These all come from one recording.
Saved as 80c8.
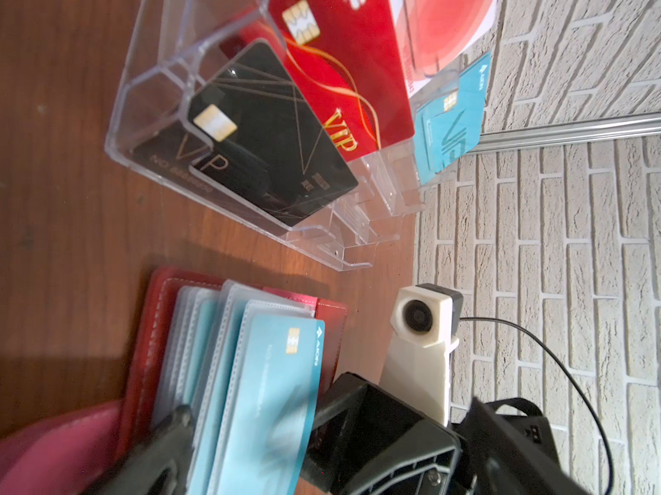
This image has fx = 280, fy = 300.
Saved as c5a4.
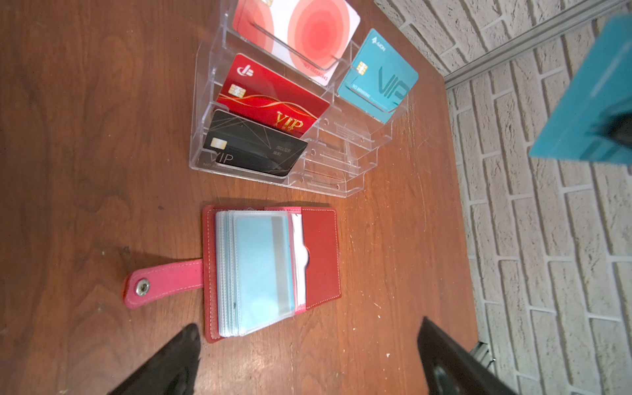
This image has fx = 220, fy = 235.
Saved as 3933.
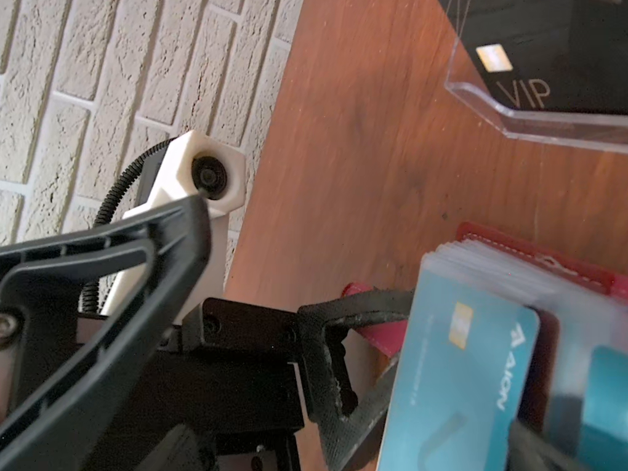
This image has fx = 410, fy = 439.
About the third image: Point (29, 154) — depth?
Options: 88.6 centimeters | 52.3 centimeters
52.3 centimeters
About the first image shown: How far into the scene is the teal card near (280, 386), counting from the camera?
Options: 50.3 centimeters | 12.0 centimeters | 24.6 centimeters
12.0 centimeters
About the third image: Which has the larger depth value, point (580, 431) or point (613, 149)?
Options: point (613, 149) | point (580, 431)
point (613, 149)
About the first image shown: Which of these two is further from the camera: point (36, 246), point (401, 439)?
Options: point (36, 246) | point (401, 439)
point (401, 439)
